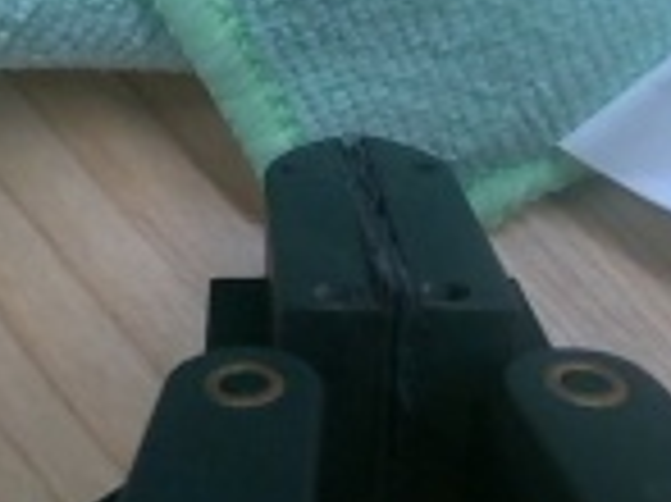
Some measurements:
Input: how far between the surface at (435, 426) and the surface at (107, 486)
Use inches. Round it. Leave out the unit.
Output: 2
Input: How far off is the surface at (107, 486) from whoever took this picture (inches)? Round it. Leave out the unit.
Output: 4
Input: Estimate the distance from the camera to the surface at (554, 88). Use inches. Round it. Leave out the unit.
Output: 4
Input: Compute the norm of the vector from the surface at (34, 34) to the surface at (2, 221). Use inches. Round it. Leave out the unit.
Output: 1
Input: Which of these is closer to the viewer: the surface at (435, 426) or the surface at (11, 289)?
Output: surface at (435, 426)
